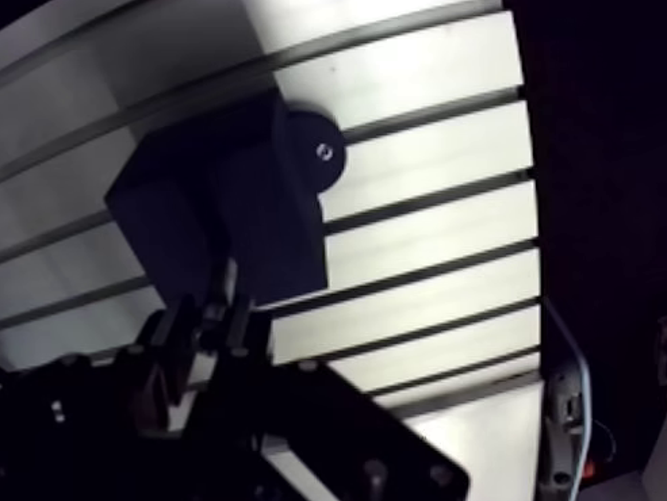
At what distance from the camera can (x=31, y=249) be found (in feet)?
0.947

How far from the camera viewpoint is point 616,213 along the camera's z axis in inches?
57.69

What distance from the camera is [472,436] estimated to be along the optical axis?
0.410 metres

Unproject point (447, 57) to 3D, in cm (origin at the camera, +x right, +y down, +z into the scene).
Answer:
(5.7, -9.6, 24.2)

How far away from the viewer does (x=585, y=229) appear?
4.892ft

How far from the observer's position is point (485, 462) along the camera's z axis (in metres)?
0.436

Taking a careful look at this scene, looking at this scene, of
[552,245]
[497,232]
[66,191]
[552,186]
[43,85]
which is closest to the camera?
[43,85]

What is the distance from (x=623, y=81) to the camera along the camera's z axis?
3.994 feet

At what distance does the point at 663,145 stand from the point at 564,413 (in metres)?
1.336

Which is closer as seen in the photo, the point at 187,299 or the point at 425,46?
the point at 187,299

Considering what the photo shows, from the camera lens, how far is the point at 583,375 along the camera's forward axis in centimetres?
37.4

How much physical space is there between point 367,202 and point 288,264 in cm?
8.3

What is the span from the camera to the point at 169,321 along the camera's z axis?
0.494 ft

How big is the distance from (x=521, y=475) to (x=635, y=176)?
1275 millimetres

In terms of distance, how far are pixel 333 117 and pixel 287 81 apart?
0.098 feet

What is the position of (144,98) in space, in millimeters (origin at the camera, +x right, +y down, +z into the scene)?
(-95, -78, 243)

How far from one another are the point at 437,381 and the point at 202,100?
26.2 cm

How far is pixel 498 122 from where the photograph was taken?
10.42 inches

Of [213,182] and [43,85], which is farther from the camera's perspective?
[43,85]

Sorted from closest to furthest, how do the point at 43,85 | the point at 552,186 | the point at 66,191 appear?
the point at 43,85 → the point at 66,191 → the point at 552,186

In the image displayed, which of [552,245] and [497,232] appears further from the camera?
[552,245]

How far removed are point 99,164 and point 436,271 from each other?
0.690ft

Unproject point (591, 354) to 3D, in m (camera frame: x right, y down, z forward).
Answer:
(1.026, 0.400, 1.840)
